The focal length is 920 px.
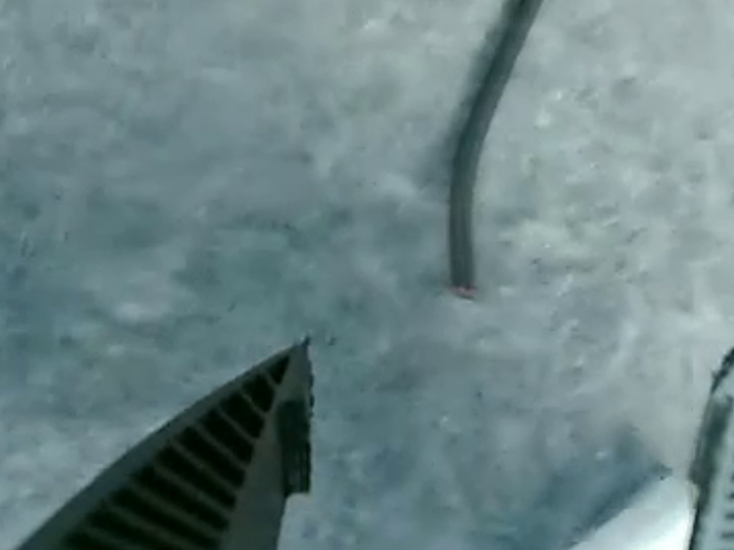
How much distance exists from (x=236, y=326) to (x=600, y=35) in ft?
0.390

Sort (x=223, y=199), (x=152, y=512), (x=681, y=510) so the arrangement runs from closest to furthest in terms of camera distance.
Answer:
(x=152, y=512)
(x=681, y=510)
(x=223, y=199)

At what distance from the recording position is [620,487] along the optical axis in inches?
7.46

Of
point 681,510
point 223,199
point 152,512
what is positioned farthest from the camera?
point 223,199

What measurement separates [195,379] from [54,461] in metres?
0.041

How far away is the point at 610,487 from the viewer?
0.624 ft

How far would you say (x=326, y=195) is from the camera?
0.789ft

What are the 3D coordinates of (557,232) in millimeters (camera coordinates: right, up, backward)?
(45, 10, -216)

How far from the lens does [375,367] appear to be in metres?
0.219

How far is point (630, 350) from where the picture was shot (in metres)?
0.200

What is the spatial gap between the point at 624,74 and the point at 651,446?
0.305ft

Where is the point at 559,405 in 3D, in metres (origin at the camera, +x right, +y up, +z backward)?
(0.041, -0.028, -0.200)

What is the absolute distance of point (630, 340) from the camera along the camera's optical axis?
0.658 feet

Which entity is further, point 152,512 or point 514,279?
point 514,279

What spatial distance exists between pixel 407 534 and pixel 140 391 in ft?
0.255

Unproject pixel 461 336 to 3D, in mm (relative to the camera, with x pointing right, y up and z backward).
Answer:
(22, -14, -215)

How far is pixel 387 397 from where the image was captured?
21.4 cm

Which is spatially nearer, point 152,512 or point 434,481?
point 152,512

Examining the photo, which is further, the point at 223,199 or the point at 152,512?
the point at 223,199

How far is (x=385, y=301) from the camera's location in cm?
22.4

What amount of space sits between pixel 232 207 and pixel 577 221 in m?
0.091

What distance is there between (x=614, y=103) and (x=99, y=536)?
17.1 cm

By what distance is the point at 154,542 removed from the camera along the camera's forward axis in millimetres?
97
